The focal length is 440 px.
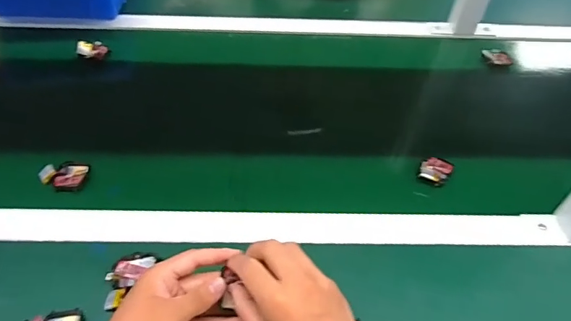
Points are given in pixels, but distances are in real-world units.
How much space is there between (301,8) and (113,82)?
420 millimetres

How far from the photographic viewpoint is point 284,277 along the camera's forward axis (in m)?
0.353

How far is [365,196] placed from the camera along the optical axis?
0.873 metres

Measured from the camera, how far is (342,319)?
352 mm

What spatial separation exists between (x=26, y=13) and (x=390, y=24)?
2.136 feet

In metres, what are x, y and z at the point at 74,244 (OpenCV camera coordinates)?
(-0.231, 0.092, 0.476)

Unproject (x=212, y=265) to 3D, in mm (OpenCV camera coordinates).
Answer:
(-68, 98, 409)

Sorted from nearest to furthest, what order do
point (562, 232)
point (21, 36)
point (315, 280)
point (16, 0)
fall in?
point (315, 280), point (562, 232), point (16, 0), point (21, 36)

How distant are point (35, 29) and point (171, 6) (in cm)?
25.2

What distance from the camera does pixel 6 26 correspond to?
788 mm

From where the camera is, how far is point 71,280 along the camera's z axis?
46.2 cm

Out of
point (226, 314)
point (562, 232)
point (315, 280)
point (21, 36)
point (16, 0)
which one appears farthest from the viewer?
point (21, 36)

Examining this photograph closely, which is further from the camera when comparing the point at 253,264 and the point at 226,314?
the point at 226,314

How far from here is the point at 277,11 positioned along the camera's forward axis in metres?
0.918

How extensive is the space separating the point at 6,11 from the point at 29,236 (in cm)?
48.2

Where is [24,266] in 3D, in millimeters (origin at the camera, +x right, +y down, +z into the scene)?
(-269, 109, 446)

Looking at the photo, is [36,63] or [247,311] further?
[36,63]

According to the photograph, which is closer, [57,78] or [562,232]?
[562,232]

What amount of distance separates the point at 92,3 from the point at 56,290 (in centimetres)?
50.4

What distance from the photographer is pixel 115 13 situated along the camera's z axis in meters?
0.755

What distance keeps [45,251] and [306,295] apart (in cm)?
29.7

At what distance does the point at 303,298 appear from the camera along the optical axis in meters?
0.338

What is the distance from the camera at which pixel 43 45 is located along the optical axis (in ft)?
2.704
